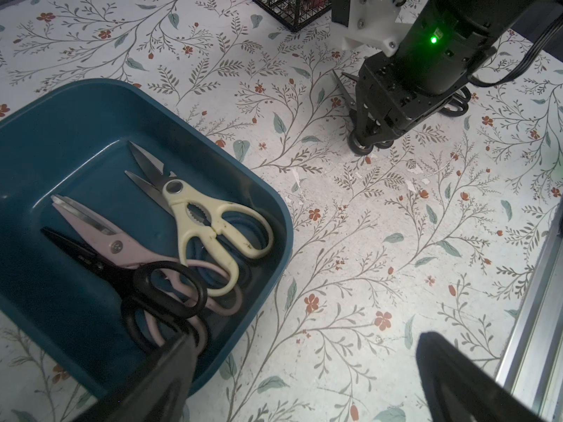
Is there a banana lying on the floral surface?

No, there is no banana on the floral surface.

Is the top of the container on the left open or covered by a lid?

The top of the container is open.

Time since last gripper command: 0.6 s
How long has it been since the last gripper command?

0.6 s

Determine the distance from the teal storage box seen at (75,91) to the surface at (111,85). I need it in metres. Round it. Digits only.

0.03

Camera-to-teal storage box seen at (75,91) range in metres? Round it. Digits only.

0.23

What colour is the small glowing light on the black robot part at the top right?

The small glowing light is green.

